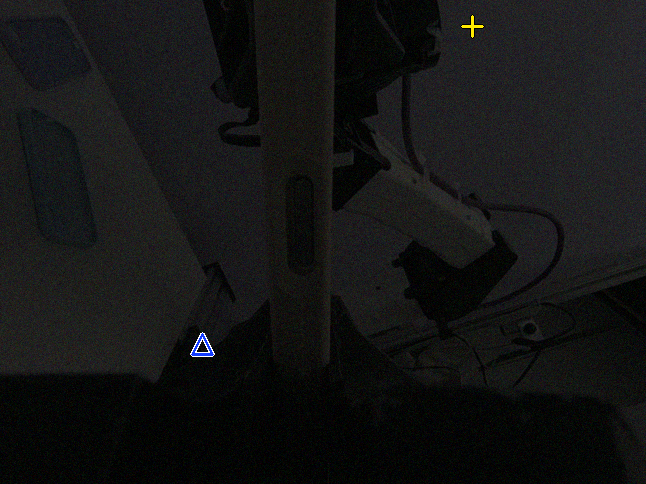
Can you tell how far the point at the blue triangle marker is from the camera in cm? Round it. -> approx. 66 centimetres
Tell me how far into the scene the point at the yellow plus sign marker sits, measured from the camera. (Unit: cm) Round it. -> approx. 72 centimetres
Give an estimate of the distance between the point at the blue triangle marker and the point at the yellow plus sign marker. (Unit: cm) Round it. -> approx. 69 centimetres
